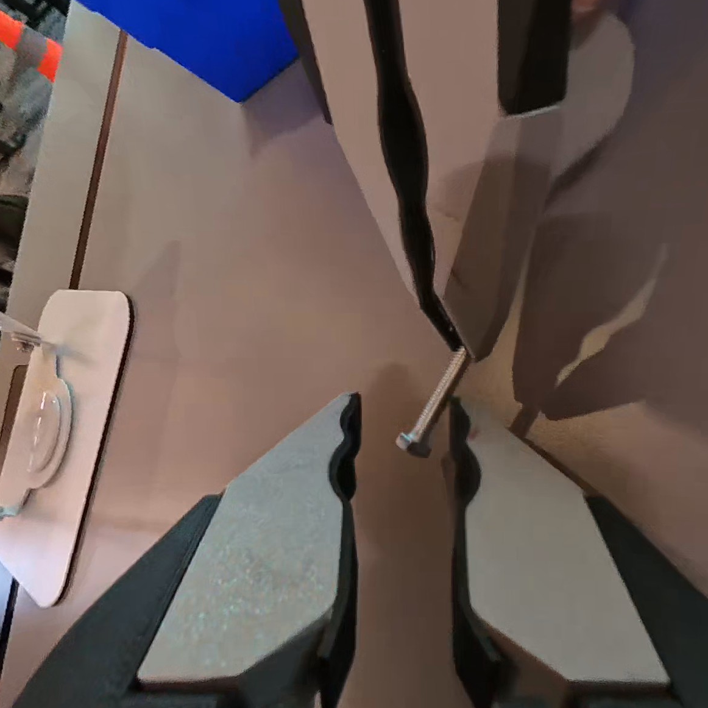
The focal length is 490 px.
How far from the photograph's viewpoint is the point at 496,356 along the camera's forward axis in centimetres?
16.8

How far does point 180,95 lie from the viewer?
399 millimetres

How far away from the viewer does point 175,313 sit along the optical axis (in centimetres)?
32.8

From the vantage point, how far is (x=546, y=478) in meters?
0.092

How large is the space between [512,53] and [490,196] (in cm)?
2.3

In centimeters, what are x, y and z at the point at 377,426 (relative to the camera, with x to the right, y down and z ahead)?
(1.1, 3.1, 19.5)

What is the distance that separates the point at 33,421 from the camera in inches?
16.13

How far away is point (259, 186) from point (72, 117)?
0.358 meters

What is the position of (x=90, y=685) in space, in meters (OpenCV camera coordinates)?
(-0.033, 0.043, 0.060)

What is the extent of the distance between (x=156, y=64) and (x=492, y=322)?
0.419 metres

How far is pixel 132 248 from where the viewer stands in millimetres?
393

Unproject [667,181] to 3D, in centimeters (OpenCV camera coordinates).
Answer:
(9.5, -5.0, 14.8)

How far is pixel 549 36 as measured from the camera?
0.281 ft

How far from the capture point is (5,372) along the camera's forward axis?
523mm

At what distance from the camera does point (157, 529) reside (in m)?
0.279
